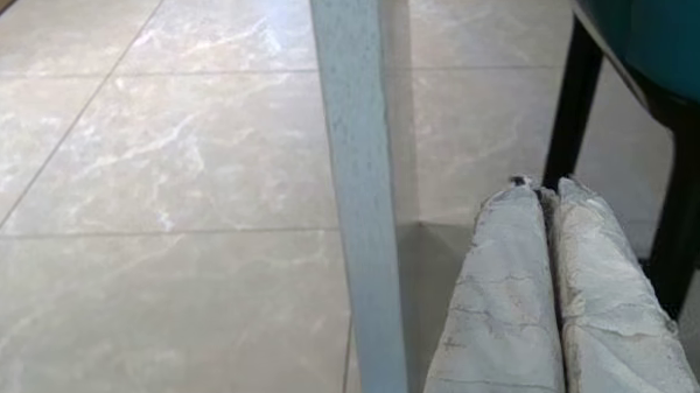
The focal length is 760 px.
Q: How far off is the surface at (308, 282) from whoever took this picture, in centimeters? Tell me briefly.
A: The surface at (308, 282) appears at a camera distance of 118.1 centimeters.
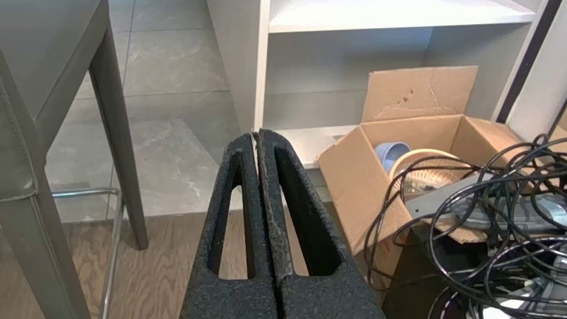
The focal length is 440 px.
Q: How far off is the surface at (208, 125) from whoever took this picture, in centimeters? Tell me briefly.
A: The surface at (208, 125) appears at a camera distance of 133.8 centimeters.
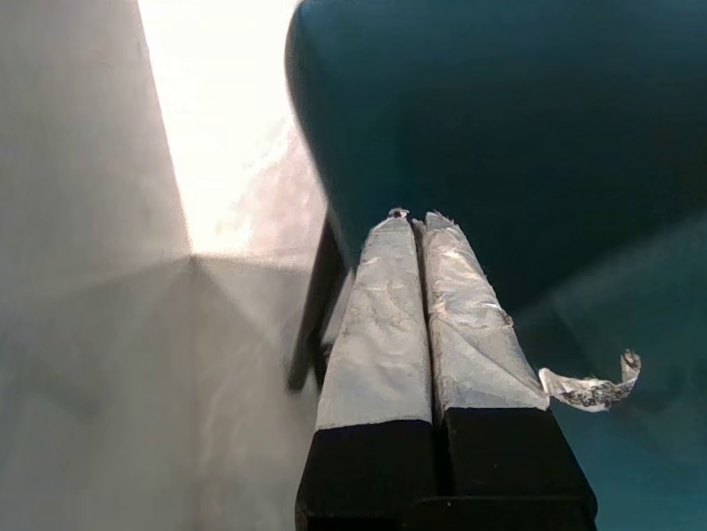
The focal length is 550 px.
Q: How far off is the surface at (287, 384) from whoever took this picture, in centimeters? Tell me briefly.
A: The surface at (287, 384) appears at a camera distance of 83.0 centimeters.
